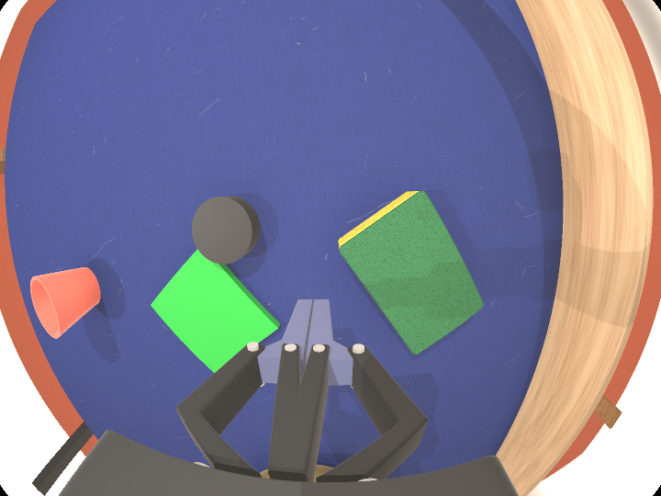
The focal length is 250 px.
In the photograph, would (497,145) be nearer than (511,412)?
Yes

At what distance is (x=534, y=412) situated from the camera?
0.695 feet

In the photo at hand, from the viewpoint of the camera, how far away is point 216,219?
0.564 feet

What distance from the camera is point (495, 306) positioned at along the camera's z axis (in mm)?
209

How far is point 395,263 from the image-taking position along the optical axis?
0.538ft

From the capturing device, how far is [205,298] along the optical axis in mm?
199

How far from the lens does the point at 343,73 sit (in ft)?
0.553

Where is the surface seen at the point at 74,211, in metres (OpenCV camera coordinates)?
(-0.305, -0.043, 0.189)

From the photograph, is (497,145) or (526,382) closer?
(497,145)

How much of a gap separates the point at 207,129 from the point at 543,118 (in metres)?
0.322

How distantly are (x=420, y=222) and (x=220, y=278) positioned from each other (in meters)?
0.159

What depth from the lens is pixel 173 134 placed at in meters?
0.177

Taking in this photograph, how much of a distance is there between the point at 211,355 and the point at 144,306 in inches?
3.58

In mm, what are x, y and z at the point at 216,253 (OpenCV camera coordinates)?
(-86, 4, 177)

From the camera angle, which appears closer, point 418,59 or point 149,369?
point 418,59

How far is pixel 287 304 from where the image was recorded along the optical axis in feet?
0.681

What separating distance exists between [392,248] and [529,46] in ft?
0.931
